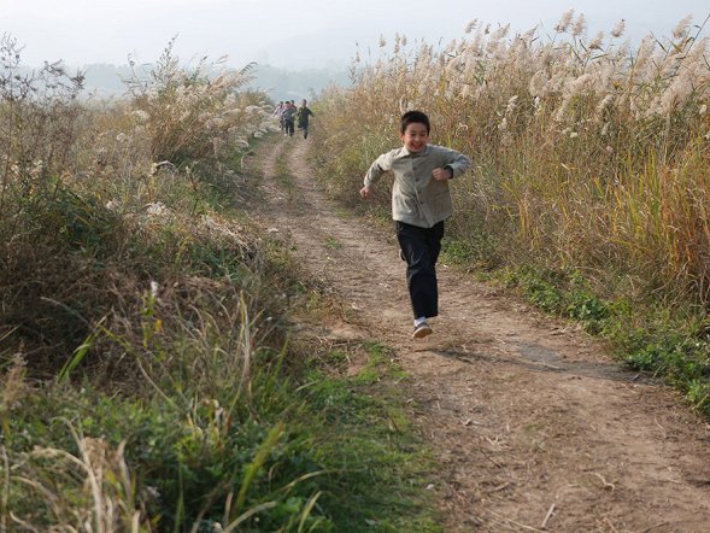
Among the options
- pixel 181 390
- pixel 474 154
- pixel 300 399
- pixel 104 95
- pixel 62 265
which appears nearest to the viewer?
pixel 181 390

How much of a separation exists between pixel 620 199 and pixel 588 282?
72cm

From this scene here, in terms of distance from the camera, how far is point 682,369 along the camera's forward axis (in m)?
4.76

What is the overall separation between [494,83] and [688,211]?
433 cm

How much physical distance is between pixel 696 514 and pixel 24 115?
197 inches

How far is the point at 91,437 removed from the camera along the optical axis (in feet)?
10.0

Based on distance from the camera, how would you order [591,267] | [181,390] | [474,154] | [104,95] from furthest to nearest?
[104,95]
[474,154]
[591,267]
[181,390]

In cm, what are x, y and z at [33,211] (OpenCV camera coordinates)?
(-218, -37, 521)

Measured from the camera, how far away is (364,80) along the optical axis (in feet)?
49.5

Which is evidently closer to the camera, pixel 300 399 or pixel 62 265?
pixel 300 399

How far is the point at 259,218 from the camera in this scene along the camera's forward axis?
10734 mm

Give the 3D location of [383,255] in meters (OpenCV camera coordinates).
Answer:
(0.32, -0.13, 8.63)

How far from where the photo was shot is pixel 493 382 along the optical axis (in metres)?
4.78

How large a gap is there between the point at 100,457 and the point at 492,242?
18.5 ft

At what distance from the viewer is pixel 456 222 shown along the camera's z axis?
8.72m

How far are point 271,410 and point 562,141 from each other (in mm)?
5051

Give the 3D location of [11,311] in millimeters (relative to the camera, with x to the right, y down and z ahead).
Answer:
(-2046, 269, 4577)

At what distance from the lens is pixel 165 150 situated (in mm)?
12021

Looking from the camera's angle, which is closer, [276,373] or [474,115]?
[276,373]

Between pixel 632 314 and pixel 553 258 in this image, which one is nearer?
pixel 632 314

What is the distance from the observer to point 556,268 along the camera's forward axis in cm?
678

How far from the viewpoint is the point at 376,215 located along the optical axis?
422 inches

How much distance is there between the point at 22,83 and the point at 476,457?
13.2ft
